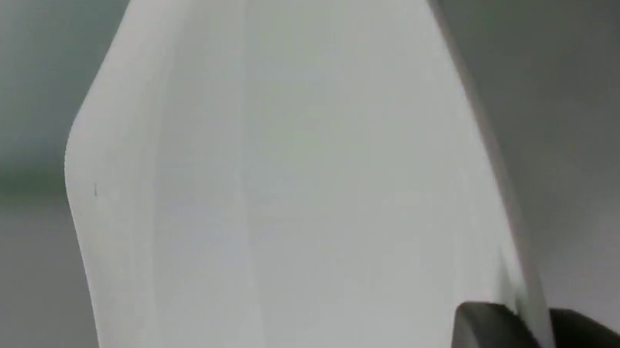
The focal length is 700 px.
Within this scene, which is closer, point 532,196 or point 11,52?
point 532,196

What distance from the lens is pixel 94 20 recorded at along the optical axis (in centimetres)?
36.0

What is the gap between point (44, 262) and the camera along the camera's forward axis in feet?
1.333

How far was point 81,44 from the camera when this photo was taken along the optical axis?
36.8cm

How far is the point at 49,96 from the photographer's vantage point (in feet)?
1.255

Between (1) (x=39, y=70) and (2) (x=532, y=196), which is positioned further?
(1) (x=39, y=70)

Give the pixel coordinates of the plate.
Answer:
(305,192)

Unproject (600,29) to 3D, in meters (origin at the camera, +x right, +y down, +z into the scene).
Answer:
(0.119, -0.060, 0.298)

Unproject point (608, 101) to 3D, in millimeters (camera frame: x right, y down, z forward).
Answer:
(120, -29, 293)

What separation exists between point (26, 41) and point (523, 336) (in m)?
0.313

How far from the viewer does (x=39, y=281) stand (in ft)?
1.295

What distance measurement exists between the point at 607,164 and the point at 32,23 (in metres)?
0.271

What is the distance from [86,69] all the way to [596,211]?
266mm

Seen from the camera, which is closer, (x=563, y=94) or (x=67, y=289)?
(x=563, y=94)

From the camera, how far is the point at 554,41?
1.010ft

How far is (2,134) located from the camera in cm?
38.5

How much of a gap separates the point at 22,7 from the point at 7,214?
0.141m

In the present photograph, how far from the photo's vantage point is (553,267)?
0.297 m
